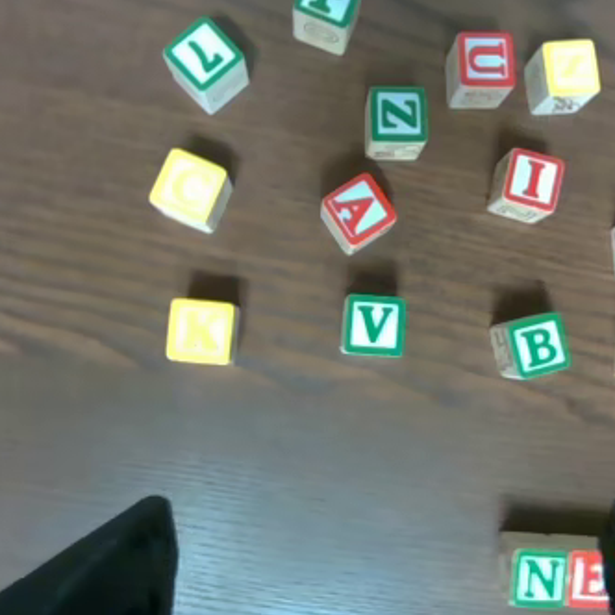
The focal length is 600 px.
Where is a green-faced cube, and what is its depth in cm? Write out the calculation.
Position in the image: (399, 104)
Endpoints: (397, 87), (397, 160)
Size in the image = 160 - 87 = 73 px
Actual size: about 3.7 cm
Distance from the camera = focal length * actual size / size in the image = 600 * 3.7 / 73 = 30.4 cm
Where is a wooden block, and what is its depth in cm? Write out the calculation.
Position in the image: (480, 60)
Endpoints: (481, 32), (481, 108)
Size in the image = 108 - 32 = 76 px
Actual size: about 3.9 cm
Distance from the camera = focal length * actual size / size in the image = 600 * 3.9 / 76 = 30.8 cm
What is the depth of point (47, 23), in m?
0.322
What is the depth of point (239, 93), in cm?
33.3
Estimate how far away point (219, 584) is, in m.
0.320
